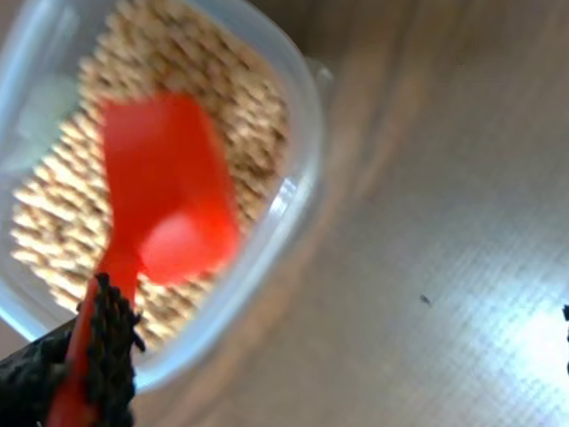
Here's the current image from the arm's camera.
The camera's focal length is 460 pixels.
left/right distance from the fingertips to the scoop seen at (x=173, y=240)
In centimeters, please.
5.4cm to the left
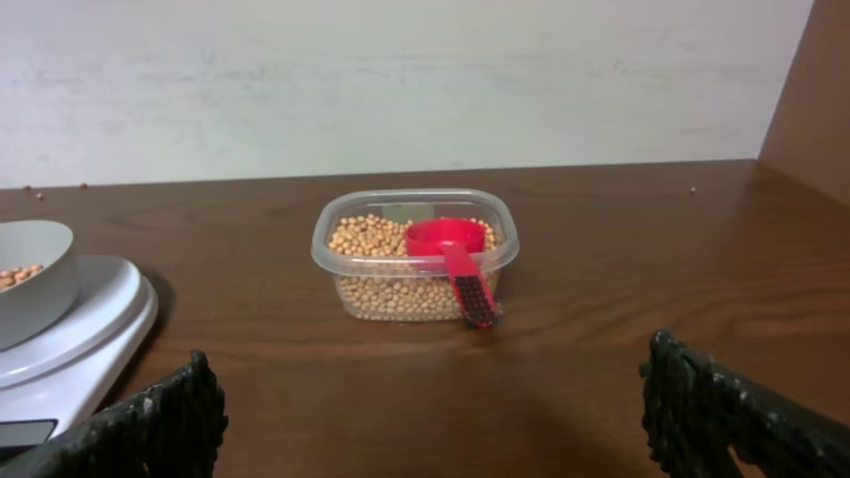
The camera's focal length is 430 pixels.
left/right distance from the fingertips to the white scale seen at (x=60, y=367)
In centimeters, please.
24.4cm to the left
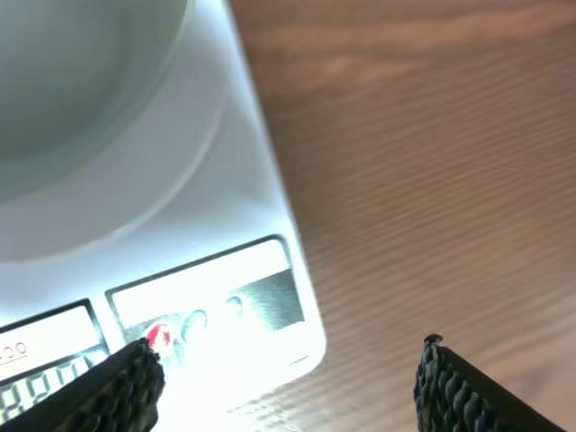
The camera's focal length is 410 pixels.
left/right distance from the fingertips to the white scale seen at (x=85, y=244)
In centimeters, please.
6.4cm to the left
